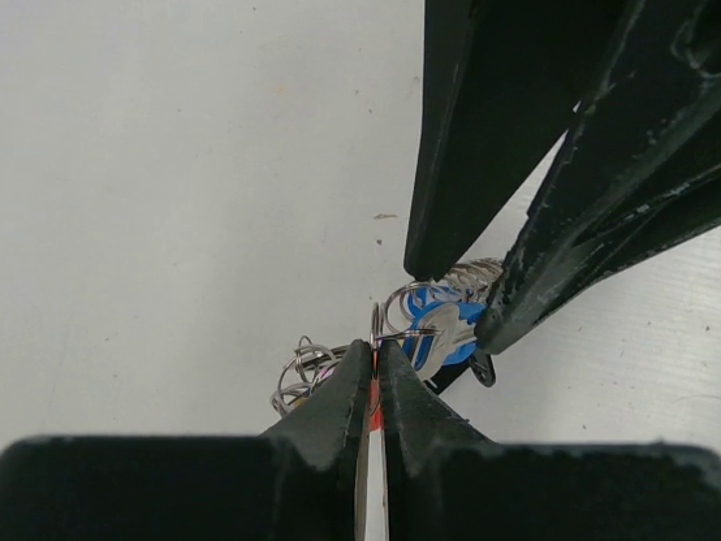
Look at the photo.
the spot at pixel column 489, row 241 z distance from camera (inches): 11.9
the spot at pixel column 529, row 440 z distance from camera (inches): 11.2
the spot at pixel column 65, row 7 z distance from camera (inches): 16.2
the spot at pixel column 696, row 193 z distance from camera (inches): 4.2
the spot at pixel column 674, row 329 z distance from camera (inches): 10.7
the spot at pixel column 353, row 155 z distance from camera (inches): 13.1
